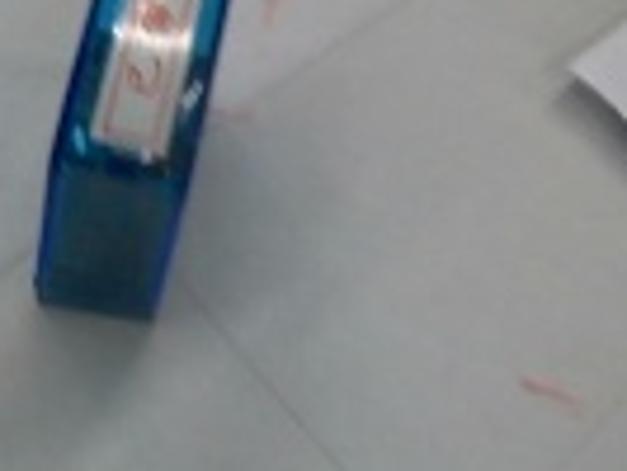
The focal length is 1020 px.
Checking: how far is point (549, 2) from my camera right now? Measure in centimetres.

about 23.1 centimetres

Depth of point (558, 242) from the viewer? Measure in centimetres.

about 20.5 centimetres

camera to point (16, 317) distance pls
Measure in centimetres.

about 17.8 centimetres

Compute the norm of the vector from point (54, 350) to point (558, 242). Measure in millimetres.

about 99 millimetres

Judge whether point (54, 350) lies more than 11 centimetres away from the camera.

yes

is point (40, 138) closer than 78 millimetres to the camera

no

